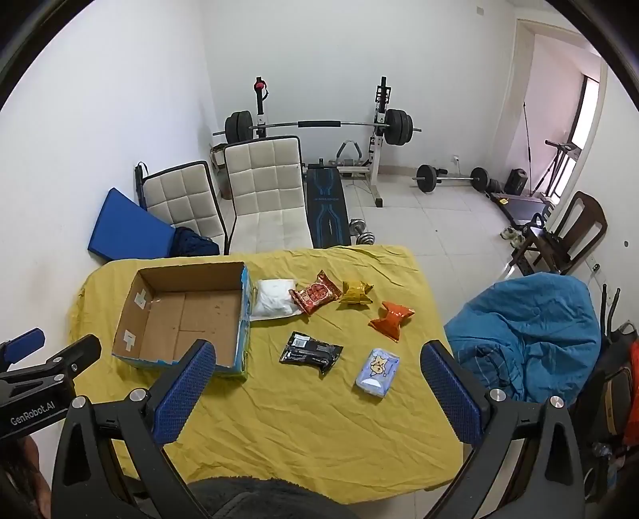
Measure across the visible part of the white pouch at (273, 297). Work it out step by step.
Actual span ~ 9.9 cm
Edge pixels: (272, 279), (276, 318)
Span in the image = sqrt((276 - 272)**2 + (318 - 279)**2) = 39 px
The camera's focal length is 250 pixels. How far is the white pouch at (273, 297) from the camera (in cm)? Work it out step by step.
Depth = focal length * actual span / span in the image = 250 * 9.9 / 39 = 63.5 cm
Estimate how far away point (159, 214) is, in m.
1.073
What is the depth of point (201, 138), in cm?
164.9
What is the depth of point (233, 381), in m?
0.497
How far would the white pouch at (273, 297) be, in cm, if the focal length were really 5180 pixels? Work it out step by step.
Depth = focal length * actual span / span in the image = 5180 * 9.9 / 39 = 1314.9 cm
